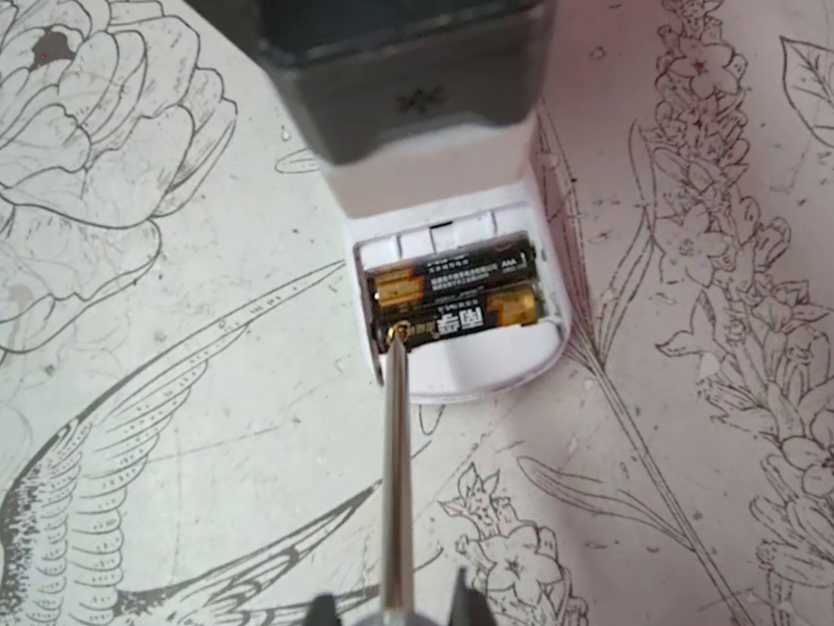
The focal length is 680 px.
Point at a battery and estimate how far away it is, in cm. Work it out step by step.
Pixel: (484, 267)
Edge pixels: (370, 301), (533, 250)
Size in the image = sqrt((533 - 370)**2 + (301 - 250)**2) = 171 px
Real size ~ 4.5 cm
Depth = focal length * real size / size in the image = 680 * 4.5 / 171 = 17.9 cm
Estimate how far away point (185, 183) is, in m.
0.213
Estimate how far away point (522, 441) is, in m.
0.183
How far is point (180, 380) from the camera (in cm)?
19.7
